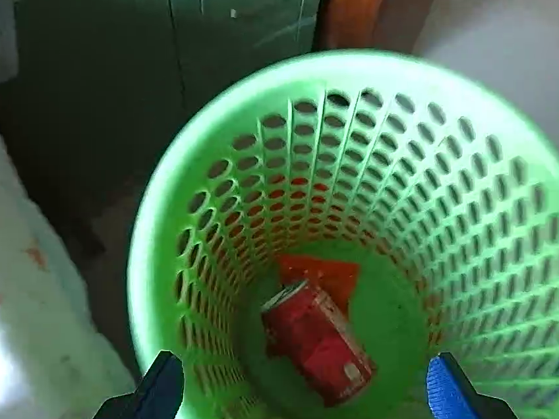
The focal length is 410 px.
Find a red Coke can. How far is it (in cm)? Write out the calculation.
Position in the image: (308, 328)
Opposite edges: (276, 294), (354, 395)
Size in pixels = √((354 - 276)² + (395 - 294)²) = 128 px
Actual size ≈ 11.7 cm
Distance from the camera = focal length · actual size / size in pixels = 410 · 11.7 / 128 = 37.5 cm
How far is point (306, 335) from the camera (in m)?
0.352
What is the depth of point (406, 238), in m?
0.388
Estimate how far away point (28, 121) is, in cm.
55.2
